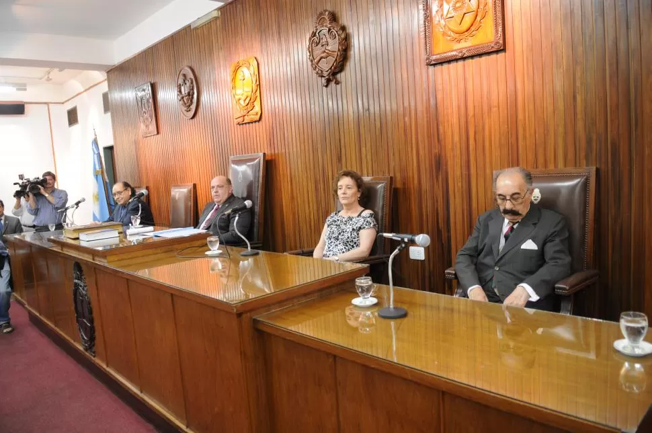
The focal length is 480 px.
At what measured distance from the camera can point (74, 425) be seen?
2445 millimetres

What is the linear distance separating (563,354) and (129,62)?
6341mm

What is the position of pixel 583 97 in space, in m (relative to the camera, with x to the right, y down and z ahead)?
(1.24, -0.58, 2.31)

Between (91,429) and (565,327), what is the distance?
7.39 feet

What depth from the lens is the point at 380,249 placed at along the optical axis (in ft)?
9.75

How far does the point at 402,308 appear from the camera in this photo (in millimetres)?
1553

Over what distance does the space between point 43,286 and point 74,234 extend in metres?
0.91

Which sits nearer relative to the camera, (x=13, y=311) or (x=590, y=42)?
(x=590, y=42)

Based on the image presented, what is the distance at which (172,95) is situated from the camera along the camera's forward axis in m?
5.38

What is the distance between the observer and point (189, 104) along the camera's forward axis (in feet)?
16.7

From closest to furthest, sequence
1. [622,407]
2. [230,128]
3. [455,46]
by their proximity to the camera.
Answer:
[622,407] < [455,46] < [230,128]

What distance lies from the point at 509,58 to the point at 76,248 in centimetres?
274

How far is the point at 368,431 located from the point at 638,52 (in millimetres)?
1999

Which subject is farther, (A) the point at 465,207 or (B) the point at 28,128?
(B) the point at 28,128

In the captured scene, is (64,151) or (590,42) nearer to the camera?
(590,42)

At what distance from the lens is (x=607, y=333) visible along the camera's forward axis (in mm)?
1273

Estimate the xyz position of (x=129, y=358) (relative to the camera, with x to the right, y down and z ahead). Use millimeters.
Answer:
(-997, 721, 2432)

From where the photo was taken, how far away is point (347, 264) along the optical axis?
2.05 metres

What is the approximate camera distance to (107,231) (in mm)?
3127

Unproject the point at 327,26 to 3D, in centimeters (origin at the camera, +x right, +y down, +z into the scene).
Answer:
(1, -136, 345)

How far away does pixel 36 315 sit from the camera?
4.11 metres

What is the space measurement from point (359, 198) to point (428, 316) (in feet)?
5.47

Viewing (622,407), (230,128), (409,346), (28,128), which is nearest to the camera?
(622,407)
